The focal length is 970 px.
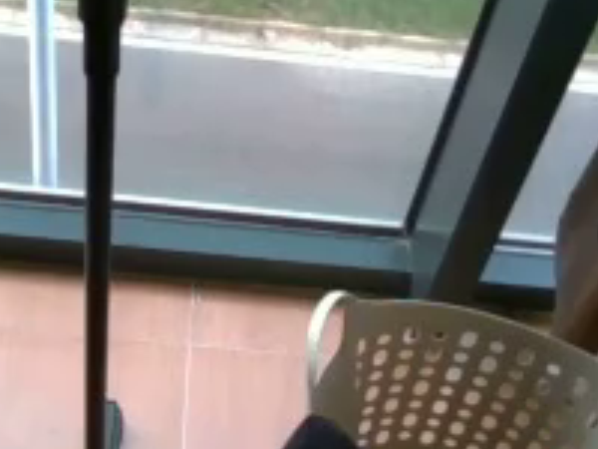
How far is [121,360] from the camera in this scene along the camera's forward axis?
55.65 inches

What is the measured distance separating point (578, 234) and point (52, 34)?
0.832 meters

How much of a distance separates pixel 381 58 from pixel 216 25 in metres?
0.255

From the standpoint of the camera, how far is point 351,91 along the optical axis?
154.6 cm

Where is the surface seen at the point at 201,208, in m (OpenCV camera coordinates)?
(-0.173, -0.028, 1.684)

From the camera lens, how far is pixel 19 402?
131.2cm

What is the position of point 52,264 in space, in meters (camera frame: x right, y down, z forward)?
(-0.398, 0.065, 1.523)

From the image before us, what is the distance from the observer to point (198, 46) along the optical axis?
4.831 feet

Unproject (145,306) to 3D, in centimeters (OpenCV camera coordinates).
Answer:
(-24.5, 13.0, 150.7)

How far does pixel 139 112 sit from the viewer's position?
1554mm

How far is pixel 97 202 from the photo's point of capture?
2.753 feet

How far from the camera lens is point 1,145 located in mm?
1584

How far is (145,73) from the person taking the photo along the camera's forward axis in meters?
1.502

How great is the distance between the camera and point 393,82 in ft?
5.034

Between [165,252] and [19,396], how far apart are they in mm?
363
